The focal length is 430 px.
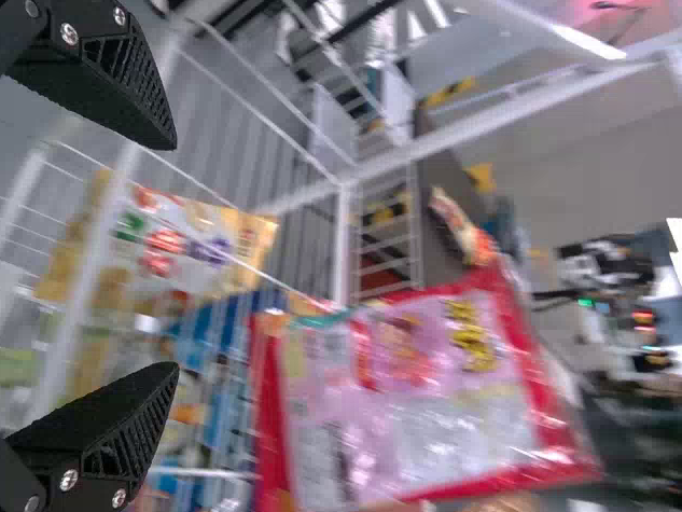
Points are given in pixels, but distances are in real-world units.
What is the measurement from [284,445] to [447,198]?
1.156m

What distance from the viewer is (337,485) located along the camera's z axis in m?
0.288

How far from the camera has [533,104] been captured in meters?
0.414

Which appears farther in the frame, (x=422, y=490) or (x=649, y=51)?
(x=649, y=51)

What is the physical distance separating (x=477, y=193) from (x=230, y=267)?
1548 mm

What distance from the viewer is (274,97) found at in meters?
2.127

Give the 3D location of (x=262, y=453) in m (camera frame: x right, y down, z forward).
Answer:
(-0.059, 0.149, 0.321)

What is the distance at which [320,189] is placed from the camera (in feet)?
1.808

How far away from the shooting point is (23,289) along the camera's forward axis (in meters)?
0.723

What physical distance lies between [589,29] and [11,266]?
225.1cm

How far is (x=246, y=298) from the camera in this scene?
0.474 metres

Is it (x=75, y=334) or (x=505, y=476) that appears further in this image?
(x=505, y=476)

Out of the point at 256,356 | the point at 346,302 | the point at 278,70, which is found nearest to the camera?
the point at 256,356

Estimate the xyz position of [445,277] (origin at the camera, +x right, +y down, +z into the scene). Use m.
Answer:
(0.315, 0.065, 1.277)

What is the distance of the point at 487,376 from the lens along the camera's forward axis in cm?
31.2

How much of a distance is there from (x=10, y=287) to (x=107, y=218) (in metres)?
0.583

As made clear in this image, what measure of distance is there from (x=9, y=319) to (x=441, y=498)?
29.71 inches

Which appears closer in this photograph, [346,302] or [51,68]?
[51,68]

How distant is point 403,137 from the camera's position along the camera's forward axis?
199.5 cm

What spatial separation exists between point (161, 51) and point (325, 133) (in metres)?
1.986

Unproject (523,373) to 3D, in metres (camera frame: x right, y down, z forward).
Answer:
(0.136, 0.088, 0.315)

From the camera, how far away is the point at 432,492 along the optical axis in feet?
0.946

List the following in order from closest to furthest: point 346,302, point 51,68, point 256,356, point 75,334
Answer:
point 51,68 < point 75,334 < point 256,356 < point 346,302
